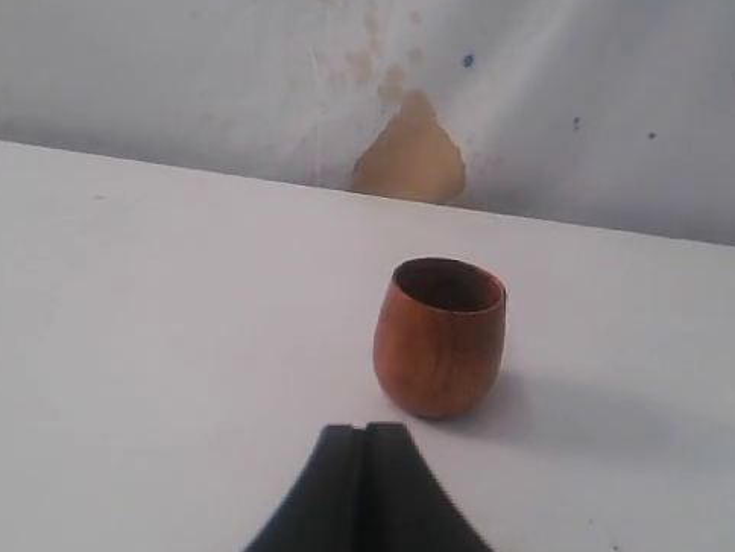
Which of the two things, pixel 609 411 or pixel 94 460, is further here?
pixel 609 411

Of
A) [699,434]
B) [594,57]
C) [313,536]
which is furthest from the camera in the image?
[594,57]

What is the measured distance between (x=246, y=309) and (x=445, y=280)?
0.506 feet

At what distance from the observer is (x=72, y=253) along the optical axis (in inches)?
22.47

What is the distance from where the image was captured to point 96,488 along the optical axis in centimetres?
36.6

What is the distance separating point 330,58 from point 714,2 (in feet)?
1.133

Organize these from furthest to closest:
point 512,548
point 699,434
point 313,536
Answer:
point 699,434 → point 512,548 → point 313,536

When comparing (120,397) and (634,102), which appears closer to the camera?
(120,397)

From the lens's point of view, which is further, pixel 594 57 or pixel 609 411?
pixel 594 57

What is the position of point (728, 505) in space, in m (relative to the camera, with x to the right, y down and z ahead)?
(0.195, 0.124, 0.414)

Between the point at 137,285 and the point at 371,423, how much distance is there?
0.719 feet

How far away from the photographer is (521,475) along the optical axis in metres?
0.413

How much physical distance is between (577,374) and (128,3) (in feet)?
1.733

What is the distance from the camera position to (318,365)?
18.93 inches

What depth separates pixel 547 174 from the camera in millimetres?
754

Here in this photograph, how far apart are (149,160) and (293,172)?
0.152 meters

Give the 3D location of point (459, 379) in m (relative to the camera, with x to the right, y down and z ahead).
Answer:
(0.051, 0.057, 0.415)

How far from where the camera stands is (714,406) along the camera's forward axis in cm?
49.6

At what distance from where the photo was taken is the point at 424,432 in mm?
433

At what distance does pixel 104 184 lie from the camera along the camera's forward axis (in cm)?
69.5

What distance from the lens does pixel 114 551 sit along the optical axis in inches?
13.26

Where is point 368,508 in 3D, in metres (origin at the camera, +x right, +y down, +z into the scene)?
(0.000, 0.029, 0.095)

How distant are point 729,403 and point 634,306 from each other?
124mm
